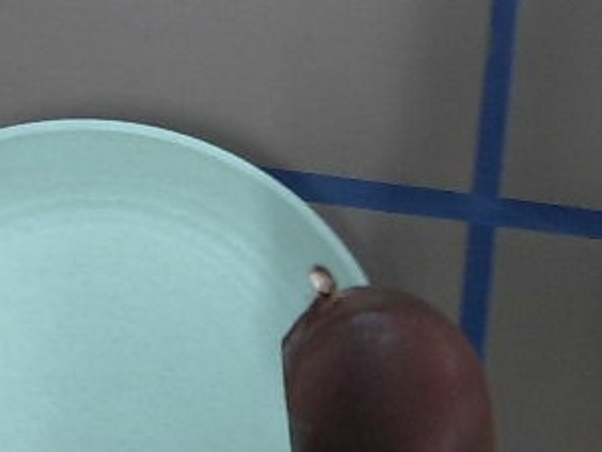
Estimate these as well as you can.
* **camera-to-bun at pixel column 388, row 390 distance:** 14.5 cm.
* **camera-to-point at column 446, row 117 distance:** 32.2 cm.
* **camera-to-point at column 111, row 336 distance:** 30.3 cm.
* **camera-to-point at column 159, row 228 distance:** 30.6 cm.
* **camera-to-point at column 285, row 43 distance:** 31.8 cm.
